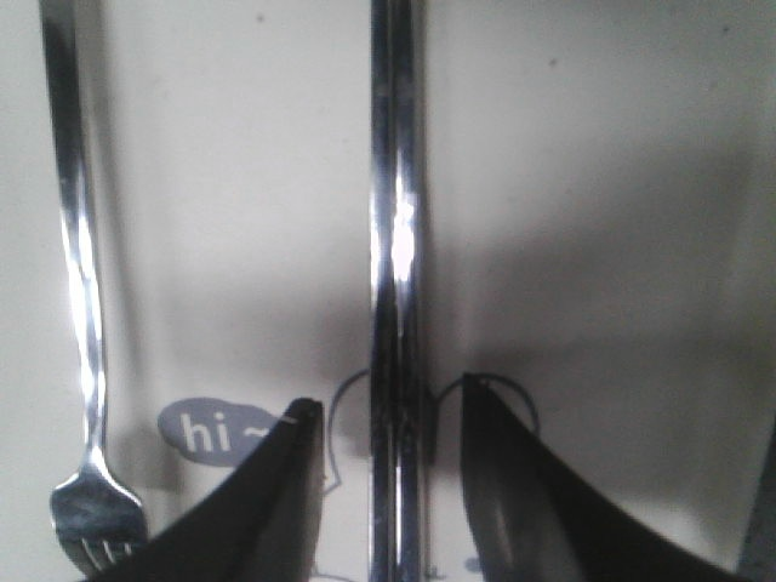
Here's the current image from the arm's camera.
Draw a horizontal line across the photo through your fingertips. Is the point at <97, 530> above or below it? The point at <97, 530> appears below the fingertips in the photo.
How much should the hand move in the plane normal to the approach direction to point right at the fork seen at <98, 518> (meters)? You'd move 0.067 m left and 0.027 m down.
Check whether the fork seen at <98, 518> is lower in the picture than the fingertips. Yes.
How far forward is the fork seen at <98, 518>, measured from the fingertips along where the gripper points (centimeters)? I'd say 0.9 cm.
